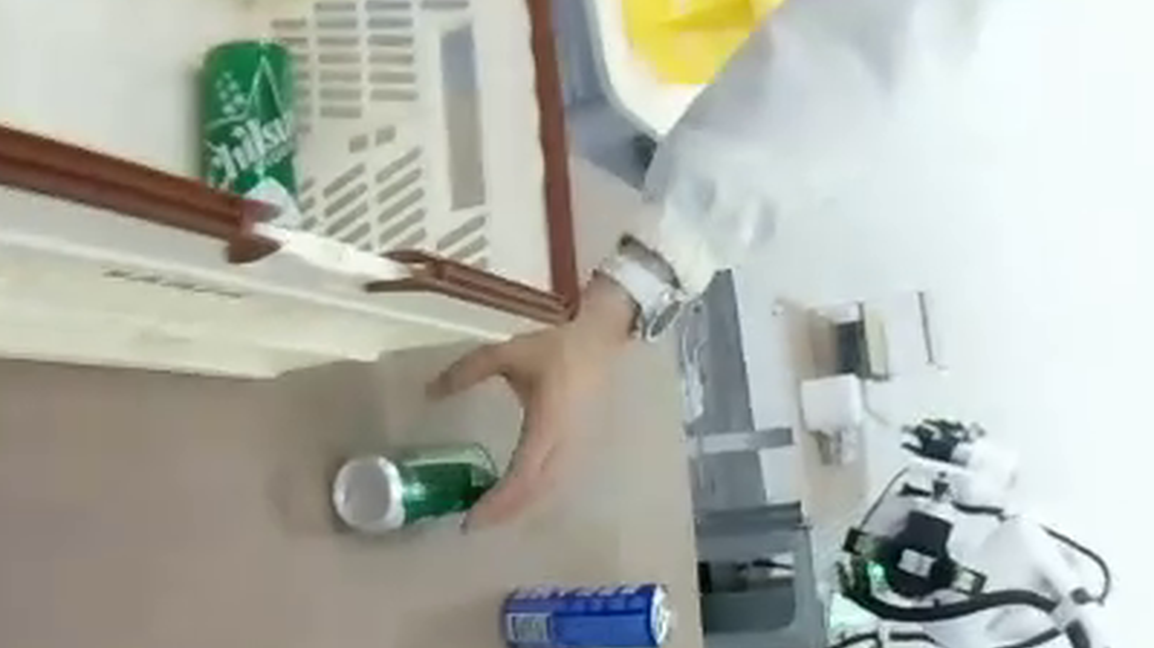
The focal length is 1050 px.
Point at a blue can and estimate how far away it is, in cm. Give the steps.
Location: (617, 614)
Edges: (501, 621), (669, 616)
Size in pixels = √((669 - 501)² + (621 - 616)²) = 168 px
Real size ≈ 13.5 cm
Distance from the camera = focal length · real size / size in pixels = 1050 · 13.5 / 168 = 84.4 cm
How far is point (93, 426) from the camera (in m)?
0.495
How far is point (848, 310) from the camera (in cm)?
300.1
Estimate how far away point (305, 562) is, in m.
0.628
